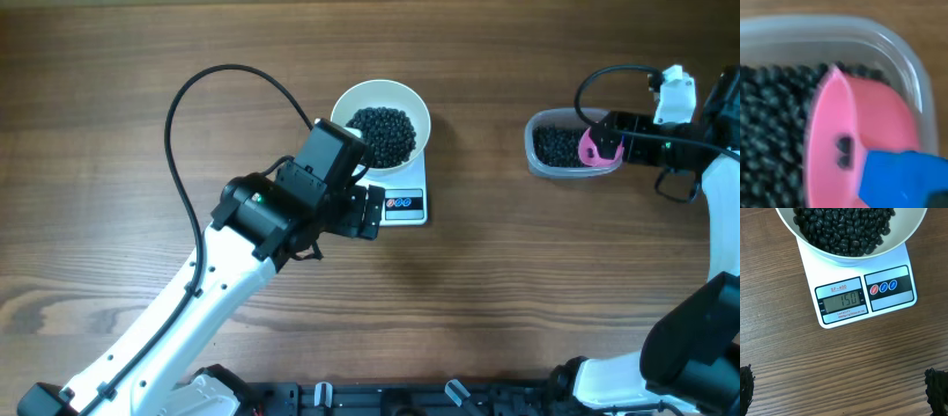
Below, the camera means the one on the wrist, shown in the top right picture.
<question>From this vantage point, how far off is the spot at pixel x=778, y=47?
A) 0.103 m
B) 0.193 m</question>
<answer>B)</answer>
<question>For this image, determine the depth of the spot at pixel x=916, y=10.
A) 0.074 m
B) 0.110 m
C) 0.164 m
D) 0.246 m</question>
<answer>D)</answer>
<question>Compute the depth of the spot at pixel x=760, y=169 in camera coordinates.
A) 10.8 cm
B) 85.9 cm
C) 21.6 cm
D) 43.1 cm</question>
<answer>C)</answer>
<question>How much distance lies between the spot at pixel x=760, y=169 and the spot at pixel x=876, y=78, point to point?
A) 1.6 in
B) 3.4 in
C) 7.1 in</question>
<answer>B)</answer>
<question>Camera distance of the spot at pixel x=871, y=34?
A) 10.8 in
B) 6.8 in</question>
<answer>B)</answer>
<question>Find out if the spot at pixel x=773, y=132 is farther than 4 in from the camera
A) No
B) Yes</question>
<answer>B)</answer>
